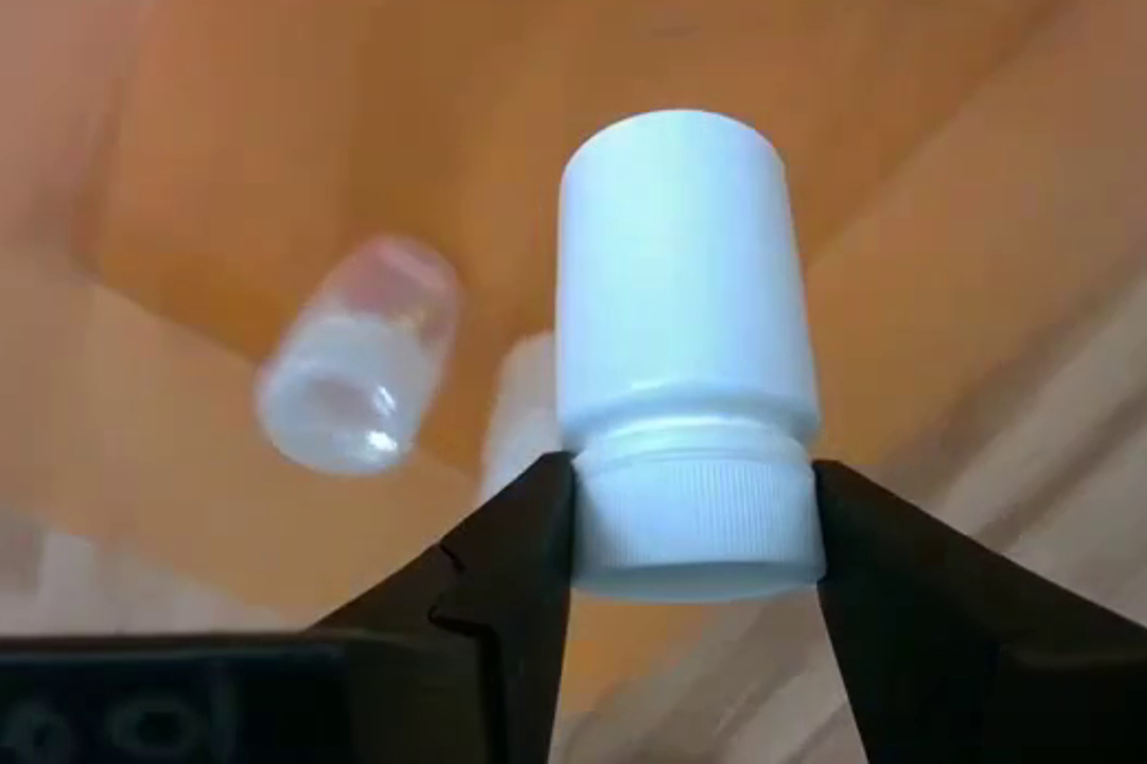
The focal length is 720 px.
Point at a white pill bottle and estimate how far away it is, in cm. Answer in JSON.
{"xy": [685, 280], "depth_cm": 10.2}
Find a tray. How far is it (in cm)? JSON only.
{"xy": [368, 137], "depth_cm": 19.0}
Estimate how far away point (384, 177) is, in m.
0.196
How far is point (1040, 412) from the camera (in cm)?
25.0
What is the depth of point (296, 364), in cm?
15.6
